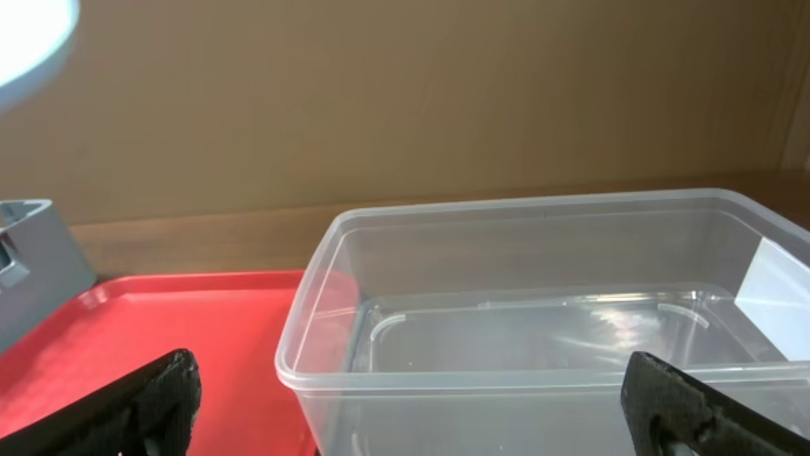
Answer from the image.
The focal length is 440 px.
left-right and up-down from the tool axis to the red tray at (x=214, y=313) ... 19 cm left; 19 cm down
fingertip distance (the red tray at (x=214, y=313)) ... 38 cm
